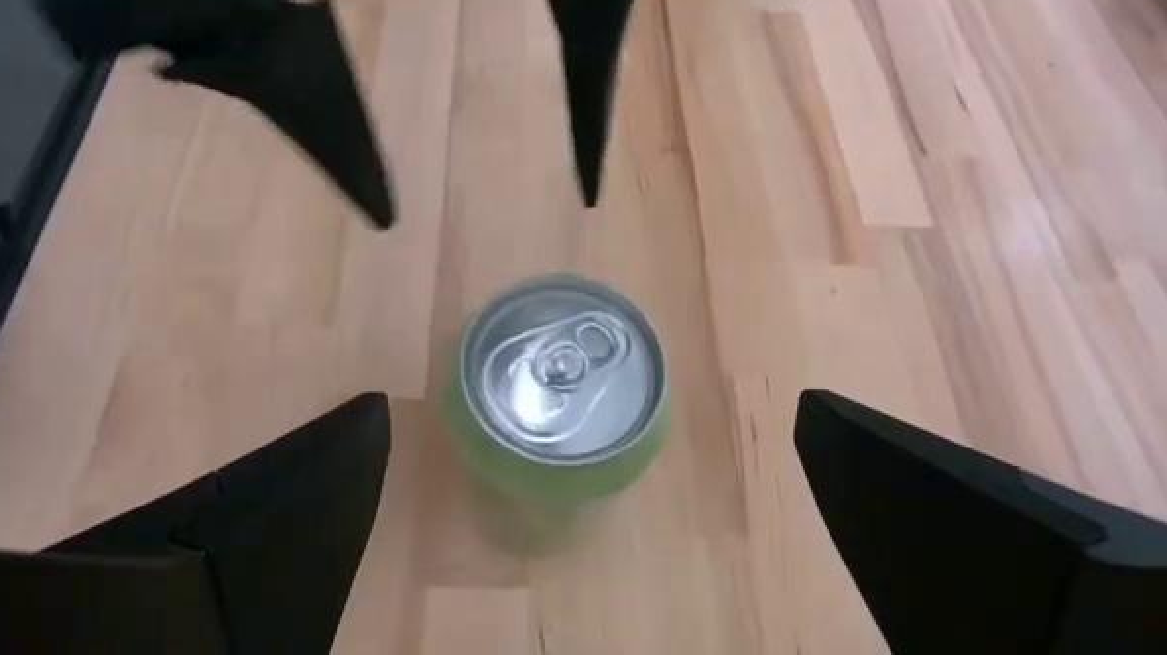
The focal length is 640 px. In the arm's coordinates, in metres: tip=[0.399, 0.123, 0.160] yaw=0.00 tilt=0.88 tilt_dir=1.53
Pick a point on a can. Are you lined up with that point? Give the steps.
Can: at (555, 398)
Where the gripper would land, going straight down: (544, 561)
Offset right in the image ≈ -0.004 m
Offset up in the image ≈ 0.023 m
Image right, in the arm's axes = (cos(yaw), sin(yaw)) = (cos(0.00), sin(0.00)) = (1.000, 0.000)
Image up, in the arm's axes = (-sin(yaw), cos(yaw)) = (0.000, 1.000)
Move = offset right × image right + offset up × image up = -0.004 × (1.000, 0.000) + 0.023 × (0.000, 1.000) = (-0.004, 0.023) m
New position = tip + move = (0.399, 0.123) + (-0.004, 0.023) = (0.395, 0.146) m
Length of the move = √((-0.004)² + 0.023²) = 0.023 m
Lined up (within 0.02 m)? 0.023 ≥ 0.02, so no
